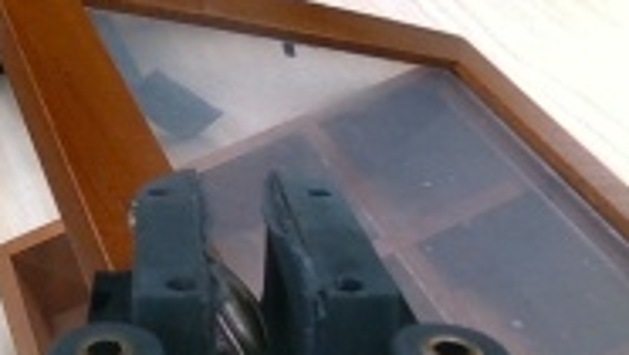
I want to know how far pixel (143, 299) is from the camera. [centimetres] Looks like 7.6 centimetres.
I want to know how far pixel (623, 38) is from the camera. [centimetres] Looks like 39.1 centimetres.
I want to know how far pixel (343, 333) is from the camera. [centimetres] Looks like 8.0 centimetres.
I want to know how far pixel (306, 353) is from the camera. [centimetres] Looks like 8.2 centimetres.
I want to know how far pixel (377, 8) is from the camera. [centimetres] Looks like 41.8 centimetres.
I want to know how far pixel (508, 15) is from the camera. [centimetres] Looks like 40.6 centimetres.
